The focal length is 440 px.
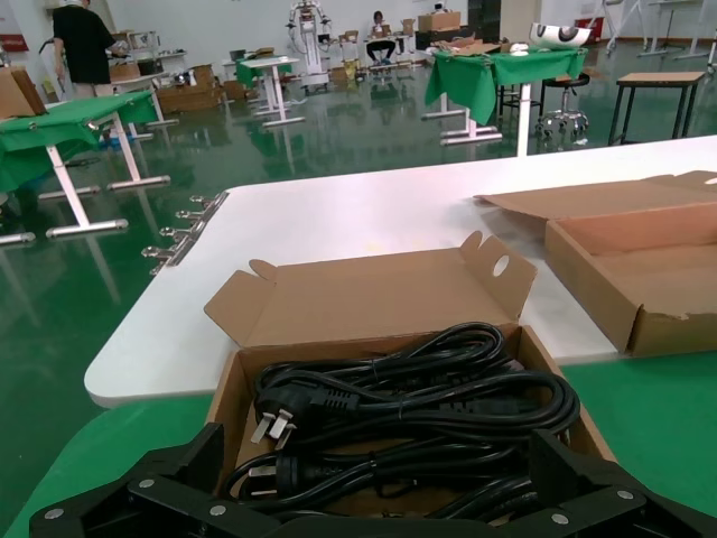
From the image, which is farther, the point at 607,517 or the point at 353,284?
the point at 353,284

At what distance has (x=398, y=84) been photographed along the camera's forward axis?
6046 millimetres

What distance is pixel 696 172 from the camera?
24.00 inches

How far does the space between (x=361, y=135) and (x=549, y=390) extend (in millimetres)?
3984

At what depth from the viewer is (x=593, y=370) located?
356 mm

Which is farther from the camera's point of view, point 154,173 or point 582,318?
point 154,173

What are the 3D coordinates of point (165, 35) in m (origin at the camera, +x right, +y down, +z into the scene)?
(-2.577, -3.129, 5.892)

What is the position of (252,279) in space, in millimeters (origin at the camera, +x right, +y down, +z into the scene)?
(-112, 14, 477)

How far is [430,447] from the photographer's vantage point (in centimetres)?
27.6

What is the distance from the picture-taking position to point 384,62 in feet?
19.15

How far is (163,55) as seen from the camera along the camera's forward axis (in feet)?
19.14

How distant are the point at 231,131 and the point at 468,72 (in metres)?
3.09

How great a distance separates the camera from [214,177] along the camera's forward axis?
3492mm

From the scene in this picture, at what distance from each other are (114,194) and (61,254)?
3.327ft

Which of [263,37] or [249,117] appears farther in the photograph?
[263,37]

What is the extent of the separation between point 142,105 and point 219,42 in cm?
315.5

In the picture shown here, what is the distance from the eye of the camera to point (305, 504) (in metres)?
0.26
